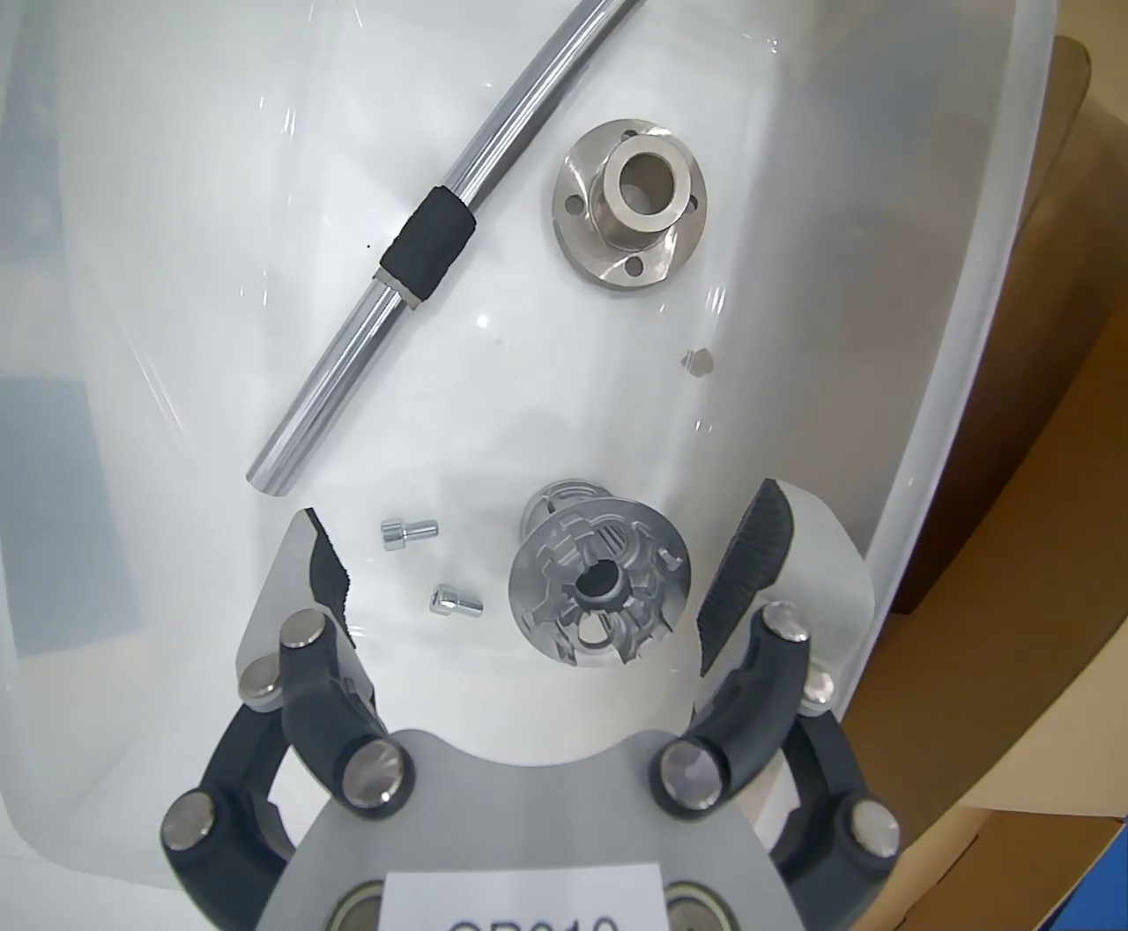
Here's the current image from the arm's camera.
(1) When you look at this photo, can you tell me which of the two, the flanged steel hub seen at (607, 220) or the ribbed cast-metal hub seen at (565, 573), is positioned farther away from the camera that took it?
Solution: Farther: the flanged steel hub
